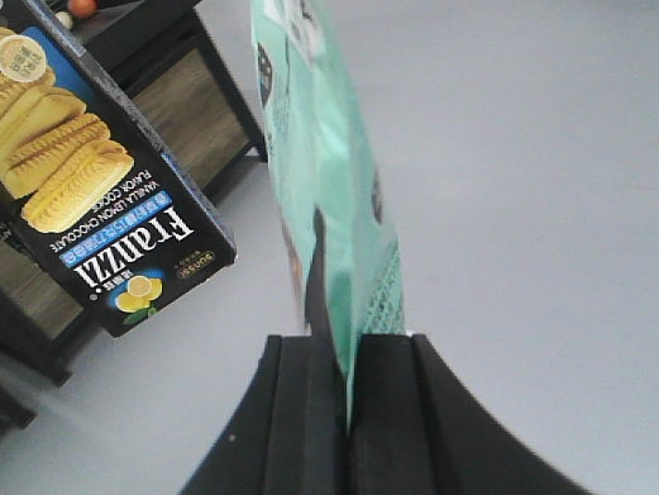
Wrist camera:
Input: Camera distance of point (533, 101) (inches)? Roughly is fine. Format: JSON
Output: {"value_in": 78}
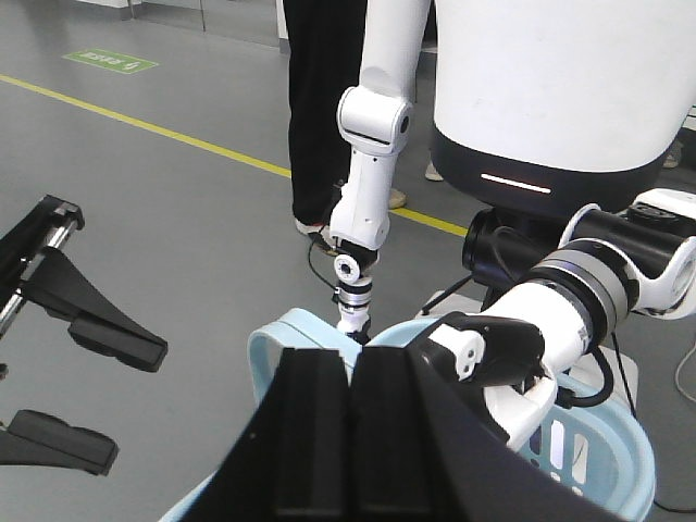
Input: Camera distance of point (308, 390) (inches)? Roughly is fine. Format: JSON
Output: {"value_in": 4}
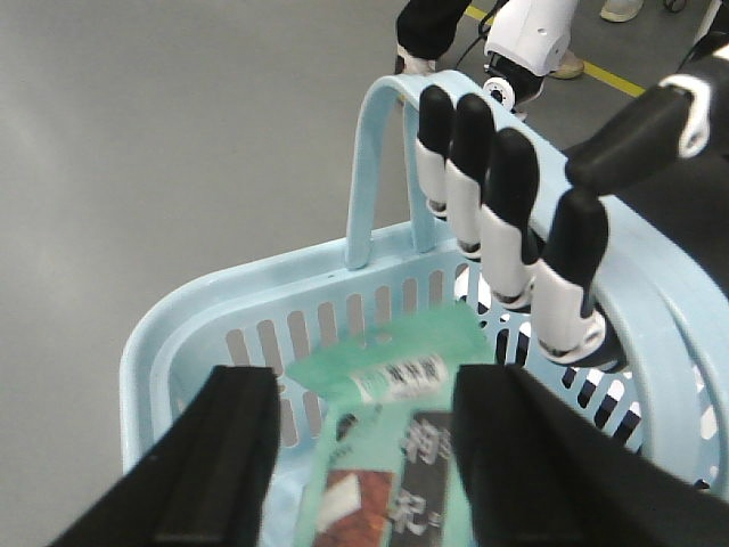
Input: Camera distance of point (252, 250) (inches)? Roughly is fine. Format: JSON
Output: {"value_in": 50}
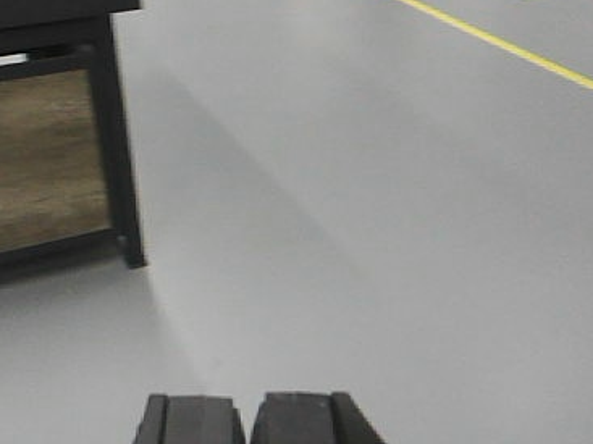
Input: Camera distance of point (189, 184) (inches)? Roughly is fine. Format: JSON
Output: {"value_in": 86}
